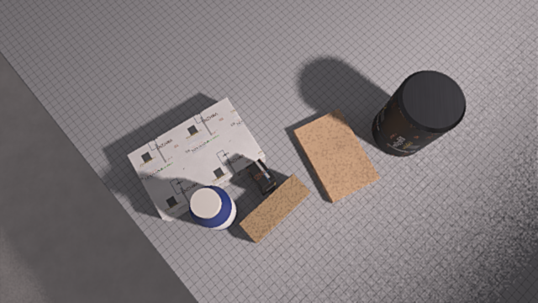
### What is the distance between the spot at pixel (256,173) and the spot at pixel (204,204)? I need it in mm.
Roughly 76 millimetres

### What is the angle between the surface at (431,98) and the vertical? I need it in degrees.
Roughly 90 degrees

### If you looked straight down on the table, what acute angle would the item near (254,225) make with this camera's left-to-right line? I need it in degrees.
Roughly 43 degrees

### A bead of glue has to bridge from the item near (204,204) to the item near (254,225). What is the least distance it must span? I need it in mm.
Roughly 9 millimetres

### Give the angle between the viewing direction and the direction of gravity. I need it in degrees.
Roughly 15 degrees

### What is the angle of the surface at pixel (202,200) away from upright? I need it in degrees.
Roughly 90 degrees

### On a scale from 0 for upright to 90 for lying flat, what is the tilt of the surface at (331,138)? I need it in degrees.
Roughly 90 degrees

